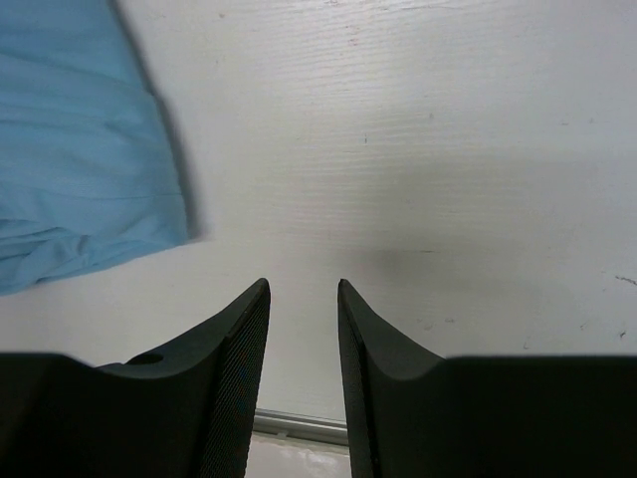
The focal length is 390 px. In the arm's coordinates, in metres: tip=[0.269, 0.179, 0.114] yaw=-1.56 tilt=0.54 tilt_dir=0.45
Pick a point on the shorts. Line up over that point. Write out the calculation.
Shorts: at (80, 149)
Spot straight below the gripper: (351, 208)
Error right in the image: about -0.177 m
Error up in the image: about 0.032 m
Image right, in the arm's axes = (cos(yaw), sin(yaw)) = (cos(-1.56), sin(-1.56)) = (0.011, -1.000)
Image up, in the arm's axes = (-sin(yaw), cos(yaw)) = (1.000, 0.011)
Move = error right * image right + error up * image up = -0.177 * (0.011, -1.000) + 0.032 * (1.000, 0.011) = (0.030, 0.177) m
New position = tip + move = (0.269, 0.179) + (0.030, 0.177) = (0.299, 0.356) m
Distance to move = sqrt(0.030^2 + 0.177^2) = 0.180 m
Lined up to begin with (within 0.02 m)? 0.180 >= 0.02, so no
